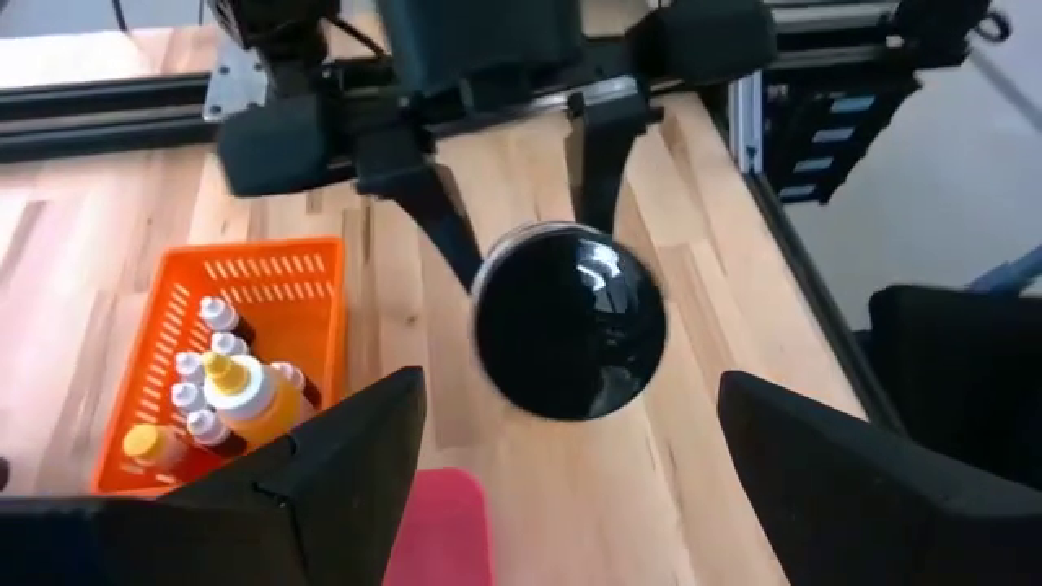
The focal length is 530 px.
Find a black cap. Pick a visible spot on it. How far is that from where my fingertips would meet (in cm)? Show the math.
Where the fingertips would meet: at (574, 390), depth ≈ 11.0 cm
Black cap: at (572, 326), depth ≈ 11.7 cm
Ahead = object depth - fingertip depth = 11.7 - 11.0 = 0.7 cm
Right of the fingertips ≈ 0.0 cm
Down from the fingertips ≈ -1.3 cm
Straight-line distance = sqrt(ahead^2 + right^2 + down^2) = sqrt(0.7^2 + 0.0^2 + (-1.3)^2) = 1.5 cm
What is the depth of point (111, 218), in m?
0.41
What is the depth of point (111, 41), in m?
0.51
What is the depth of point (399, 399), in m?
0.09
